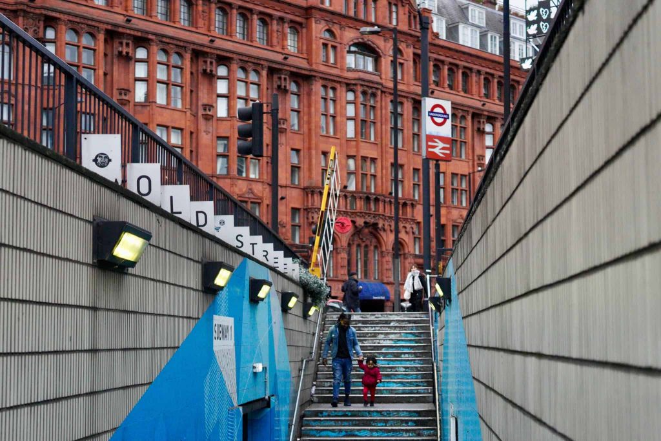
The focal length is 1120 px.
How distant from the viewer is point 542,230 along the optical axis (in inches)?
244

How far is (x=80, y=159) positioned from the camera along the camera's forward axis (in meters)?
8.49

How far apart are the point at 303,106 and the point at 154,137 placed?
43224mm

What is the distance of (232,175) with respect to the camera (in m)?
49.2

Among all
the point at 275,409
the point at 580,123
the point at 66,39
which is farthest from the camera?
the point at 66,39

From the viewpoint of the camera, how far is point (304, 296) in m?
23.4

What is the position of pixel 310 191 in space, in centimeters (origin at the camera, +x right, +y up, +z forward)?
(-94, 138, 5328)

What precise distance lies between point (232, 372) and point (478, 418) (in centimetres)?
335

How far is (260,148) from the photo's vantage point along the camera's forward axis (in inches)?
677

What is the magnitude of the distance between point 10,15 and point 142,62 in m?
6.04

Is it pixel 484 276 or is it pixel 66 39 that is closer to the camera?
pixel 484 276

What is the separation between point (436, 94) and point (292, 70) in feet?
37.0

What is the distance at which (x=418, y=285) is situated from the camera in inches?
1406

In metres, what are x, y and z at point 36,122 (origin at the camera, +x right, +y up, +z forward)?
(-1.90, 0.64, 7.25)

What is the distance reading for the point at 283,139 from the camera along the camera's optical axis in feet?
174

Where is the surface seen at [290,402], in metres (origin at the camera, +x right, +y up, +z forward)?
(-0.73, -3.28, 20.19)

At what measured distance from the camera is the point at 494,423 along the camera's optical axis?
30.1 feet

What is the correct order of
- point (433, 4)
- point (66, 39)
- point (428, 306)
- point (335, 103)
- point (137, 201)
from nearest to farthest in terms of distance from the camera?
point (137, 201)
point (428, 306)
point (66, 39)
point (335, 103)
point (433, 4)

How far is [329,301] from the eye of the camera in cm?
3519

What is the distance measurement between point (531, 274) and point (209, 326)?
5.75m

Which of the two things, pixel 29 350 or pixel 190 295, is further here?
pixel 190 295

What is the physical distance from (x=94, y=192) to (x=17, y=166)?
1.41 m
